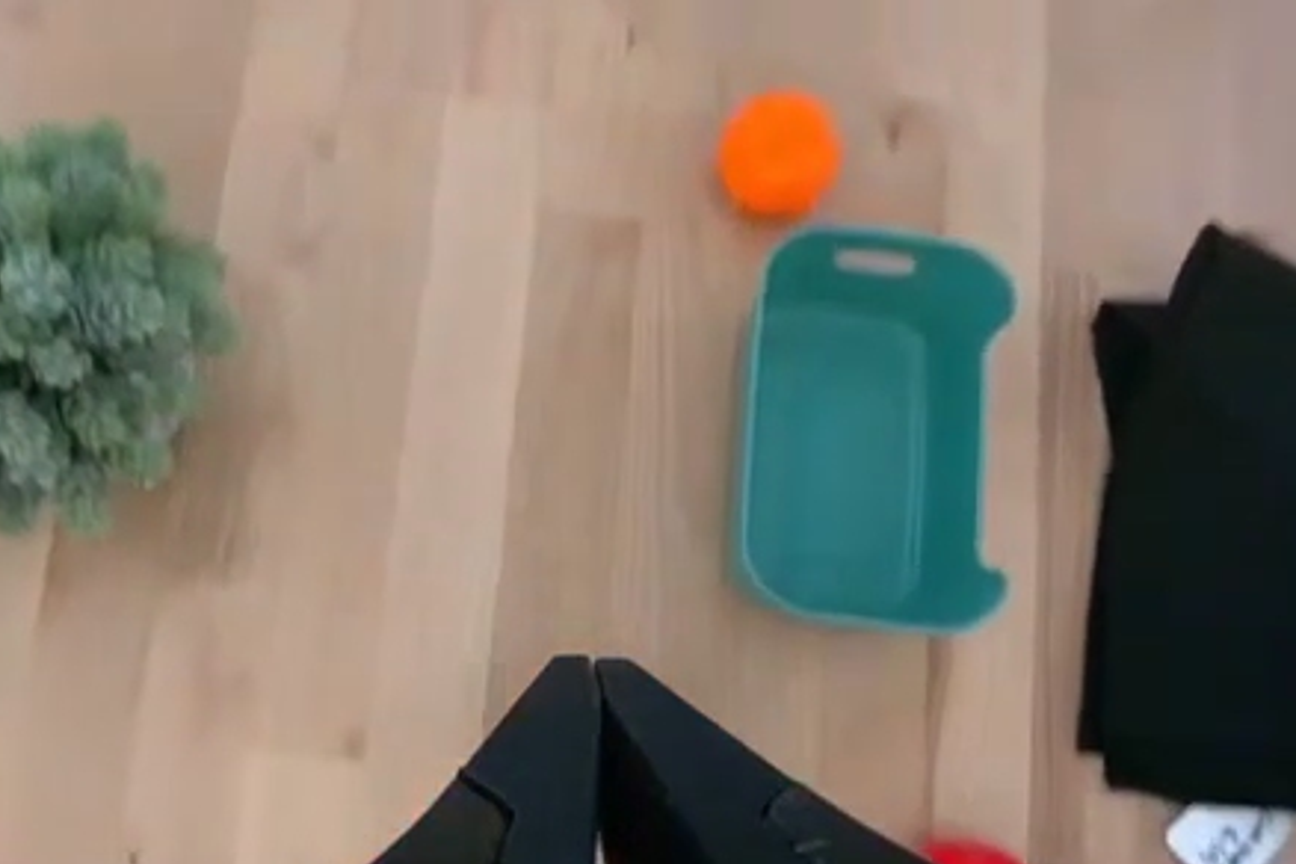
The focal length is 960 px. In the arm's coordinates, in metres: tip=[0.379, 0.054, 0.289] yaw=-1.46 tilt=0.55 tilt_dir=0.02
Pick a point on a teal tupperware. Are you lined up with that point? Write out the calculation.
Teal tupperware: at (883, 306)
Spot straight below the gripper: (499, 730)
Error right in the picture ≈ 0.167 m
Error up in the picture ≈ 0.183 m
Picture right, in the arm's axes = (cos(yaw), sin(yaw)) = (cos(-1.46), sin(-1.46)) = (0.111, -0.994)
Picture up, in the arm's axes = (-sin(yaw), cos(yaw)) = (0.994, 0.111)
Move = error right * picture right + error up * picture up = 0.167 * (0.111, -0.994) + 0.183 * (0.994, 0.111) = (0.200, -0.146) m
Target = tip + move = (0.379, 0.054) + (0.200, -0.146) = (0.579, -0.092) m
Length of the move = sqrt(0.200^2 + (-0.146)^2) = 0.248 m
Lined up (within 0.02 m)? 0.248 >= 0.02, so no
